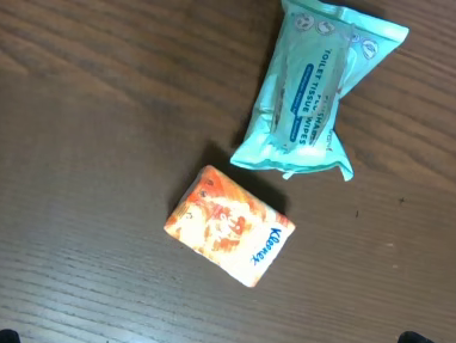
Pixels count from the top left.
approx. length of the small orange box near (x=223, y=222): 2.9 inches
